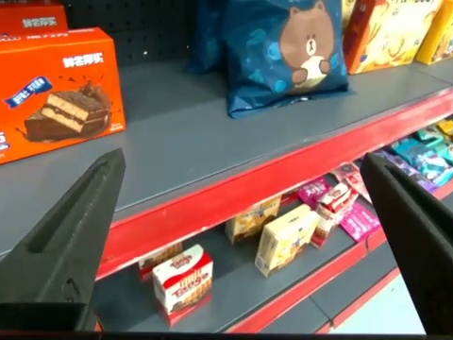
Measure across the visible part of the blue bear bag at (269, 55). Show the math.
Real size ≈ 15.0 cm
Edges: (228, 59), (341, 49)
Size in the image = sqrt((341 - 228)^2 + (59 - 49)^2) = 113 px
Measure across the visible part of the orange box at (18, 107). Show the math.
Real size ≈ 11.0 cm
Edges: (8, 36), (25, 156)
Size in the image = sqrt((25 - 8)^2 + (156 - 36)^2) = 121 px
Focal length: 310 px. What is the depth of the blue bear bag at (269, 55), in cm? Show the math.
Depth = focal length * real size / size in the image = 310 * 15.0 / 113 = 41.2 cm
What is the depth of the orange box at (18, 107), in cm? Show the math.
Depth = focal length * real size / size in the image = 310 * 11.0 / 121 = 28.2 cm
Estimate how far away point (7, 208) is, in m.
0.259
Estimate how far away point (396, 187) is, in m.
0.100
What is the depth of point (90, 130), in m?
0.337
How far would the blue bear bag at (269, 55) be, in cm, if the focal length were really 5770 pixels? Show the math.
Depth = focal length * real size / size in the image = 5770 * 15.0 / 113 = 765.9 cm
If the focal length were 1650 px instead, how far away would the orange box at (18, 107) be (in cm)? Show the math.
Depth = focal length * real size / size in the image = 1650 * 11.0 / 121 = 150.0 cm
